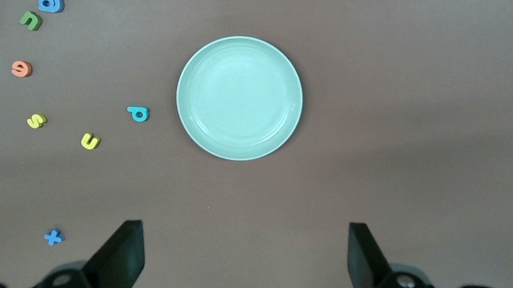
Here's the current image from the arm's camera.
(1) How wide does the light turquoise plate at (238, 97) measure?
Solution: My estimate is 19.9 cm.
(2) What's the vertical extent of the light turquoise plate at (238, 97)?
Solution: It stands 2.0 cm high.
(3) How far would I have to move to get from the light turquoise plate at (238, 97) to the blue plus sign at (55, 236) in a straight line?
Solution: approx 40.9 cm
